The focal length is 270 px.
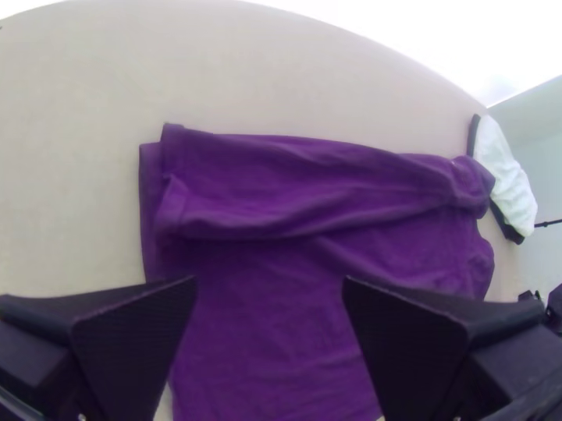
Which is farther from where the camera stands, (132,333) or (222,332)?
(222,332)

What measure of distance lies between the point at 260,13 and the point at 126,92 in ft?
0.753

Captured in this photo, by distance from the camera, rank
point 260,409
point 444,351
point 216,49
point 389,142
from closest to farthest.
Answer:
point 444,351, point 260,409, point 216,49, point 389,142

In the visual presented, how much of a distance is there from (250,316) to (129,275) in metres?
0.113

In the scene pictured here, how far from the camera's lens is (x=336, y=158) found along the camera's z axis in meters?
0.277

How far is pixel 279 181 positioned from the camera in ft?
0.822

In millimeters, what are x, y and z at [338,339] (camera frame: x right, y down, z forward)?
(62, 137, 260)

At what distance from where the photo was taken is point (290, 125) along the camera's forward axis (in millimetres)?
293

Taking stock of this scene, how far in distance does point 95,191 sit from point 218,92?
0.161 meters

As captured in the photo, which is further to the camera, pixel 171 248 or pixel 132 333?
pixel 171 248

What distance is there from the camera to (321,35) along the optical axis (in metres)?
0.354

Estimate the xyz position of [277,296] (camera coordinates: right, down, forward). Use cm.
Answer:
(-0.3, 8.1, 24.3)

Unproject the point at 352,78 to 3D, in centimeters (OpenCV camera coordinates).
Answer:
(10.8, -19.7, 35.8)

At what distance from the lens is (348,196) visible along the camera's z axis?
27.6cm

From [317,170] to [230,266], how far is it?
126 mm

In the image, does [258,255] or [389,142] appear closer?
[258,255]

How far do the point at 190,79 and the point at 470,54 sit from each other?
2.590ft

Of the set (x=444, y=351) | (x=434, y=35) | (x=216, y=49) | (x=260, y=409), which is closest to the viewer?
(x=444, y=351)

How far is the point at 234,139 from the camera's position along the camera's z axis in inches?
9.27

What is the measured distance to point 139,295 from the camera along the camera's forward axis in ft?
0.214

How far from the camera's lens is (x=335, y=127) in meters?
0.320

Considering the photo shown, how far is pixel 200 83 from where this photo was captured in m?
0.257

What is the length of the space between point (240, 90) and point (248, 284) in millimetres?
204
